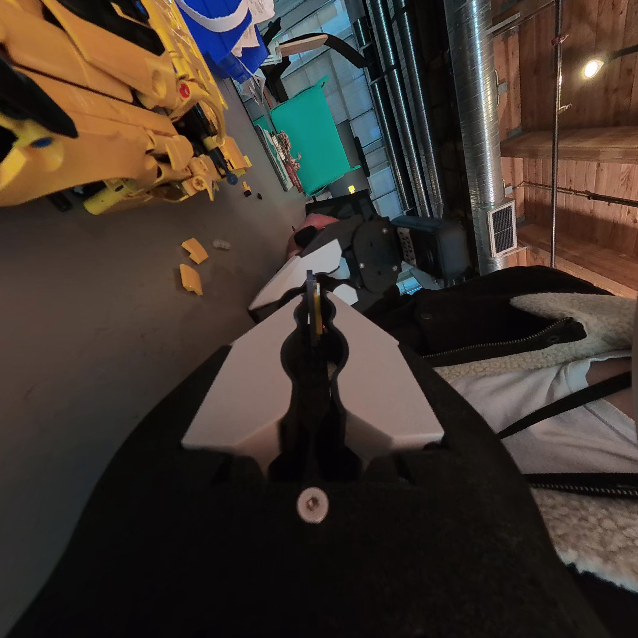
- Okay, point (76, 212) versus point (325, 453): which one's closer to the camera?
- Point (76, 212)
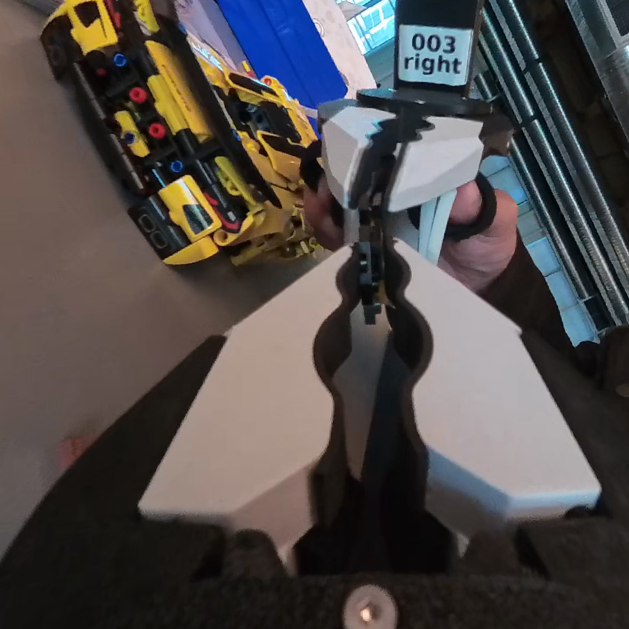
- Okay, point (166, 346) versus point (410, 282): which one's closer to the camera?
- Point (410, 282)
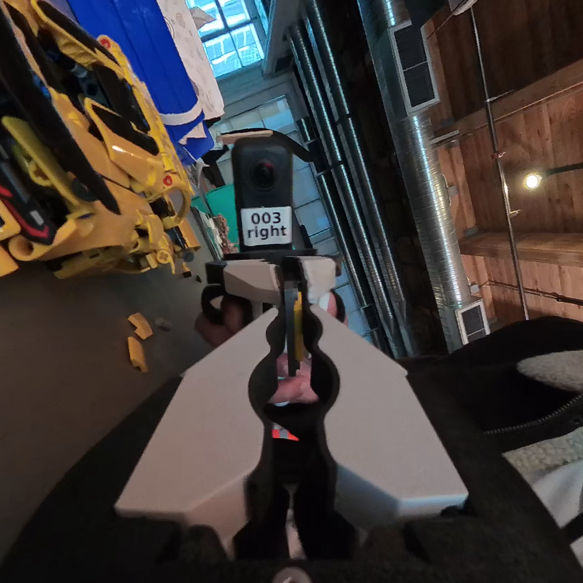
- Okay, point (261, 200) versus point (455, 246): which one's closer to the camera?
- Point (261, 200)
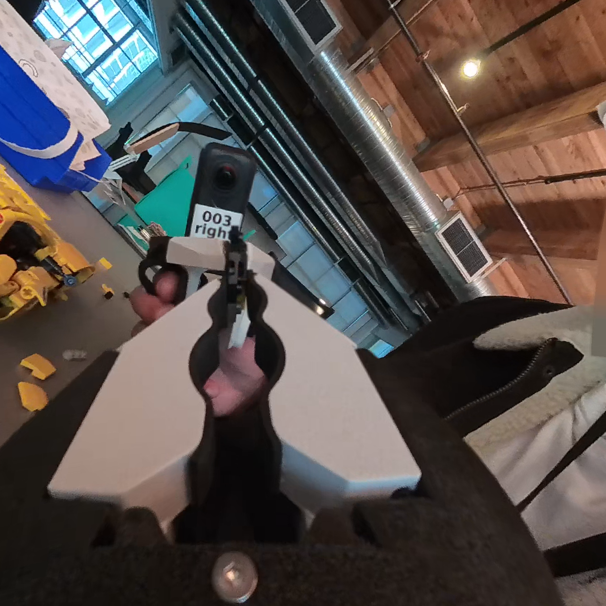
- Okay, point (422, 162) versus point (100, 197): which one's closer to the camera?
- Point (100, 197)
